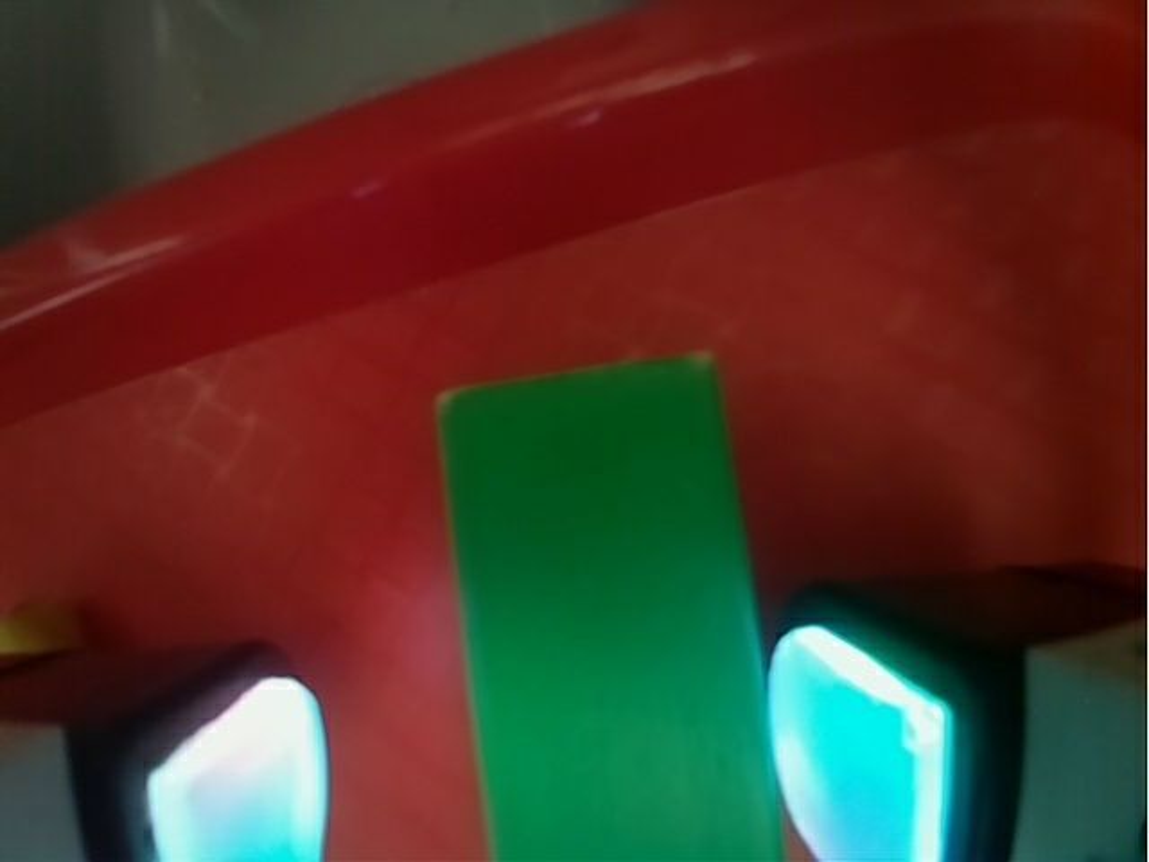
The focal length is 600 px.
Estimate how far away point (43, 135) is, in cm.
11.9
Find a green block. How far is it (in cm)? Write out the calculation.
Pixel: (609, 609)
Endpoints: (465, 639), (756, 606)
Size in pixels = √((756 - 465)² + (639 - 606)²) = 293 px
Real size ≈ 3.5 cm
Depth = focal length × real size / size in pixels = 600 × 3.5 / 293 = 7.2 cm
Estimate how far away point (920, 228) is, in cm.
8.6
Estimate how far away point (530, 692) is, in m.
0.070
